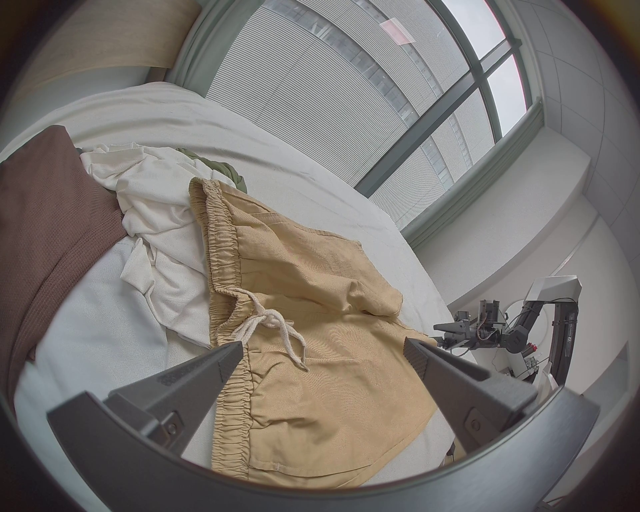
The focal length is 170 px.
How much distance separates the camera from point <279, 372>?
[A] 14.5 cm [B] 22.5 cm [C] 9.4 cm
A
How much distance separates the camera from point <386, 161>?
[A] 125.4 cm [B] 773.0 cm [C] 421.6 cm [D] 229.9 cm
A
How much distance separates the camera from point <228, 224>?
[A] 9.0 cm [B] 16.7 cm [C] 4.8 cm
B
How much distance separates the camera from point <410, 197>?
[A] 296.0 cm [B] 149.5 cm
B
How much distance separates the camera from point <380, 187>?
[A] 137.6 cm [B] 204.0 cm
A
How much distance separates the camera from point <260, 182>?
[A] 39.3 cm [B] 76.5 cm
A
